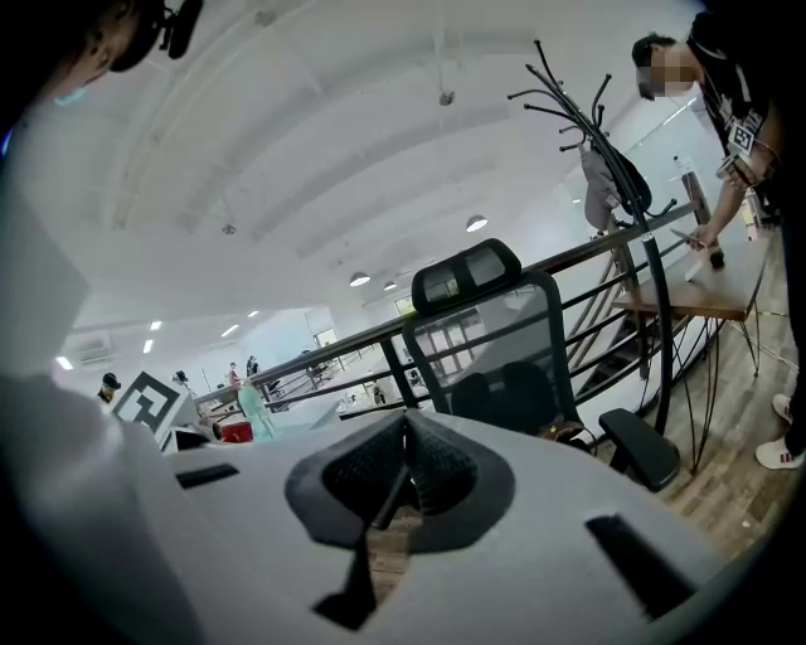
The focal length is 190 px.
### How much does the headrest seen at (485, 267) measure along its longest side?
roughly 34.1 centimeters

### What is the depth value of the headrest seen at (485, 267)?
roughly 55.8 centimeters

